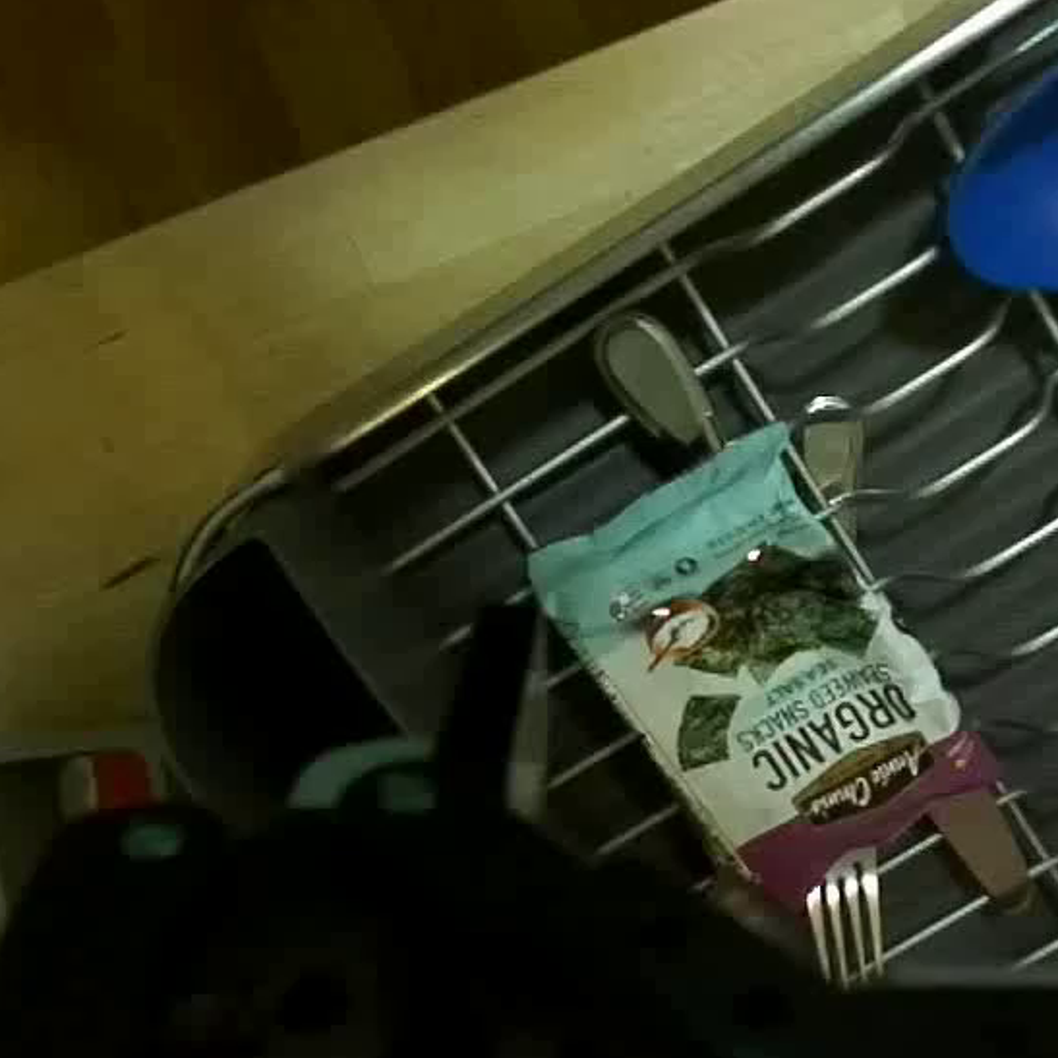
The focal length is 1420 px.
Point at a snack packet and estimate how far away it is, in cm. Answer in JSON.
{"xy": [757, 660], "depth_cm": 41.6}
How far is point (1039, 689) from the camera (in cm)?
49.6
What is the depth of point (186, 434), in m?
0.494
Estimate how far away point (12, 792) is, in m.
0.495
